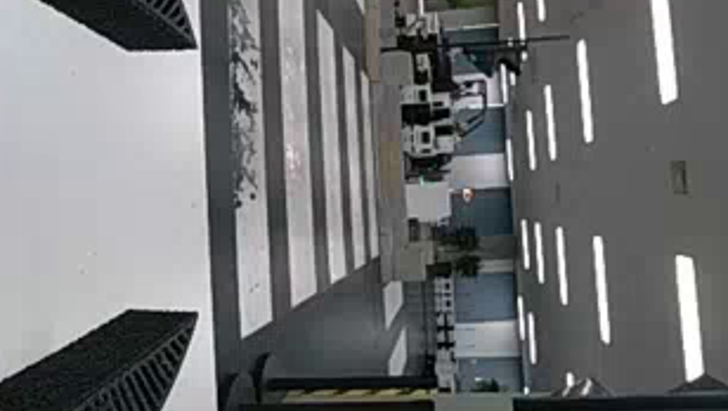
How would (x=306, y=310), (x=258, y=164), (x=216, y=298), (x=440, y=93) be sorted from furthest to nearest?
(x=440, y=93) → (x=306, y=310) → (x=258, y=164) → (x=216, y=298)

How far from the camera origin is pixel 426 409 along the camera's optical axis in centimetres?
216.1

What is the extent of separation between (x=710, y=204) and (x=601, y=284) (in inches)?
113.01

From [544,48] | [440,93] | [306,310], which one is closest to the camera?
[306,310]

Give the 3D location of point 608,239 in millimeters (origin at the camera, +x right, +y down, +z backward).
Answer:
(2721, 379, -5642)

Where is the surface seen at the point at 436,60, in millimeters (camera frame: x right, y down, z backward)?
(1386, -2797, -9684)

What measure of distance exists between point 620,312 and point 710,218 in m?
2.406

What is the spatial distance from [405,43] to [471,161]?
7316mm

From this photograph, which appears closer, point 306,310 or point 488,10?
point 306,310

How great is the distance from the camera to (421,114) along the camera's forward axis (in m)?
9.275

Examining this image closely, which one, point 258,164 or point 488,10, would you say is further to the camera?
point 488,10

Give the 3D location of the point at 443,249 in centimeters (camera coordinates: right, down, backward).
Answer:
(218.1, 118.7, -1414.5)

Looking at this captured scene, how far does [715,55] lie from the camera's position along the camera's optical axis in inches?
121.21

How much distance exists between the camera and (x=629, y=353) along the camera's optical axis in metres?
5.177

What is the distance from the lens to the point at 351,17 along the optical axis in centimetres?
552.4

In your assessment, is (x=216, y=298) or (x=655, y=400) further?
(x=216, y=298)

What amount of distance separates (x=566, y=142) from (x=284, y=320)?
18.640 ft

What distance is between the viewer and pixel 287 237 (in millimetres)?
3147

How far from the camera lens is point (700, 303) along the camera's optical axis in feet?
11.649

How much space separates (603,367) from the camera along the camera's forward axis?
621.5 cm

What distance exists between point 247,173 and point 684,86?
10.131 ft

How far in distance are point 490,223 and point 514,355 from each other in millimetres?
3517

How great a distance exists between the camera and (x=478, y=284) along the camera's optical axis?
553.45 inches
